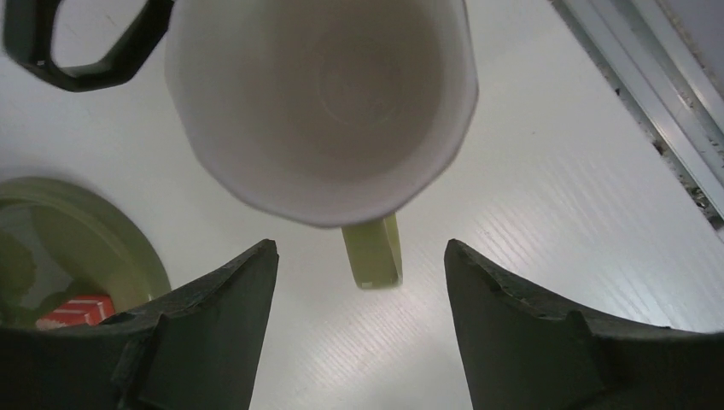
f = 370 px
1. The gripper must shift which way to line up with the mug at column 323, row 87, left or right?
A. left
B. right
A. left
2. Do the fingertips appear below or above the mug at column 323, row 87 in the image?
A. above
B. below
B. below
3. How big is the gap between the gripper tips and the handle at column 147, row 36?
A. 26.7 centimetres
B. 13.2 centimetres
B. 13.2 centimetres
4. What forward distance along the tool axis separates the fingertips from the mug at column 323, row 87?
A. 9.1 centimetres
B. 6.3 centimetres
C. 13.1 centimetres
A. 9.1 centimetres
